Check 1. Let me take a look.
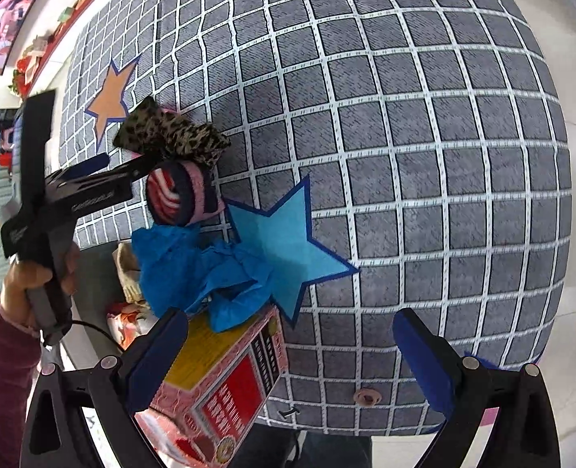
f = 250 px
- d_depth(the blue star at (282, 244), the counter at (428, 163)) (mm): 55
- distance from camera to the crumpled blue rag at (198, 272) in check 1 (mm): 195
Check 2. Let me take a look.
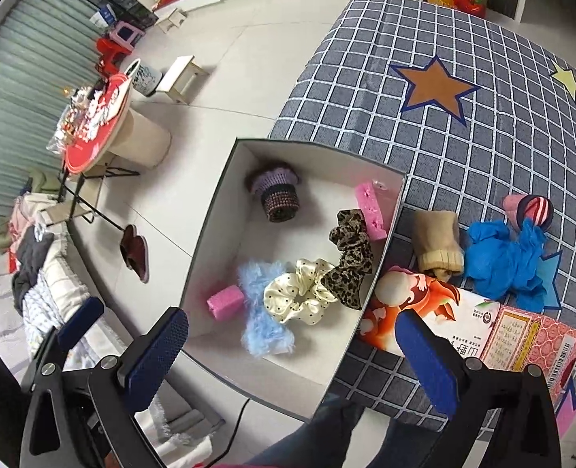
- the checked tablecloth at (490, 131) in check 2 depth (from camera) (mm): 261
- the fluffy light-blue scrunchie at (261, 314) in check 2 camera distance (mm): 310
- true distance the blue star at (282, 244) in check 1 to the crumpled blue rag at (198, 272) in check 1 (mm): 76
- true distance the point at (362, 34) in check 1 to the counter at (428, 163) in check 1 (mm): 122
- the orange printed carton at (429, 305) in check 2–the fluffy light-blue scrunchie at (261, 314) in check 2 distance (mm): 204
